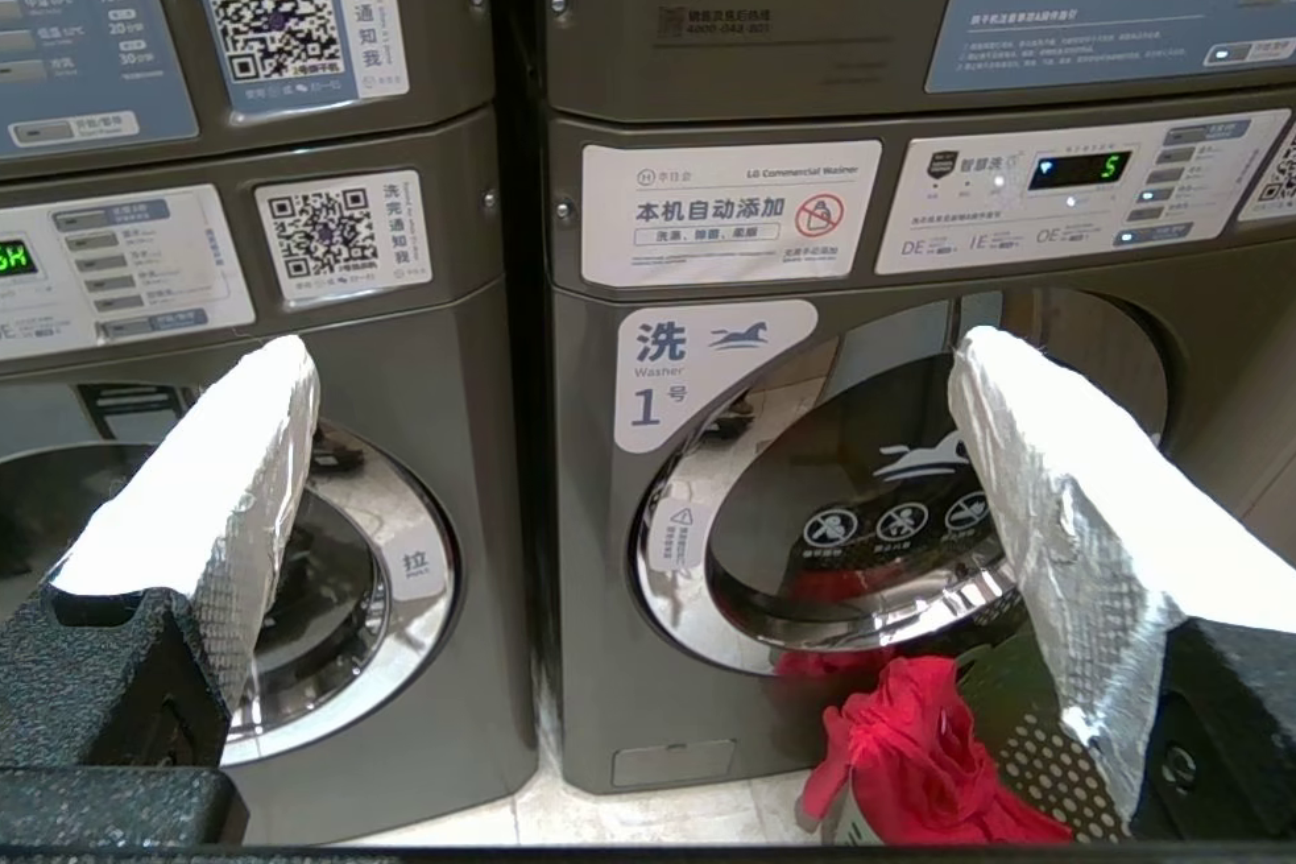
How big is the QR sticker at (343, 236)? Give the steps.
Physical span ≈ 9.9 cm
Opposite edges: (271, 248), (424, 223)
Apparent span = √((424 − 271)² + (248 − 223)²) = 155 px
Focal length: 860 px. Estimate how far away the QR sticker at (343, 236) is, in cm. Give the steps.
Depth = focal length × physical span / apparent span = 860 × 9.9 / 155 = 54.9 cm
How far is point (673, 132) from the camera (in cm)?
52.6
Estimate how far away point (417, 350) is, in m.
0.632
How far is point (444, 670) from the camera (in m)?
0.920
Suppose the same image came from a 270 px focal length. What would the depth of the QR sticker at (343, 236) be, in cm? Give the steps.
Depth = focal length × physical span / apparent span = 270 × 9.9 / 155 = 17.2 cm
